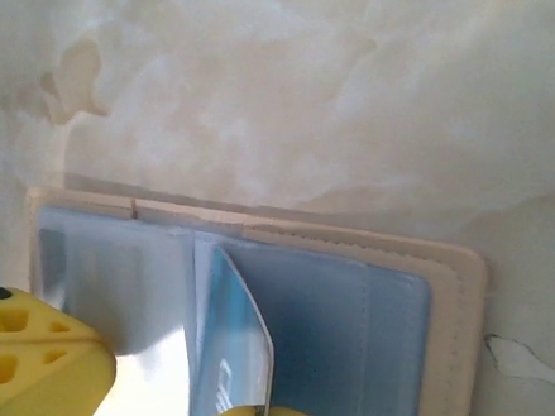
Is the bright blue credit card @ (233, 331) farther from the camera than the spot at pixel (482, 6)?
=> Yes.
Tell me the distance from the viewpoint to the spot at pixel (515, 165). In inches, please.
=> Approx. 3.5 inches.
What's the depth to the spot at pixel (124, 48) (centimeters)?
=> Approx. 15.6 centimeters.
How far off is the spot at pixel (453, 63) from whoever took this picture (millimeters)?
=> Approx. 95 millimeters.
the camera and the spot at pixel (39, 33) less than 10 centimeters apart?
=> No.
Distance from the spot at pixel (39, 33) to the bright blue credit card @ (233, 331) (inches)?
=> Approx. 5.5 inches.
